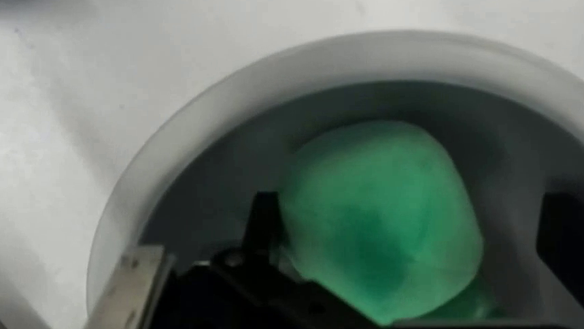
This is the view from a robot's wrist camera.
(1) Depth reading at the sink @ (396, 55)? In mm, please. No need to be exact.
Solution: 113
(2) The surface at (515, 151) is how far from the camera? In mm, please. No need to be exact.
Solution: 127
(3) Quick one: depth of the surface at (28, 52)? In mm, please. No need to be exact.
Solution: 118
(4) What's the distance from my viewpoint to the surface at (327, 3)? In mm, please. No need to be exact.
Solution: 111
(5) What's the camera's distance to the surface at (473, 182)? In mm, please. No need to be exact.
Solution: 135
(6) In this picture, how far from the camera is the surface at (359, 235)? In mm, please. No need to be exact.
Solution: 126
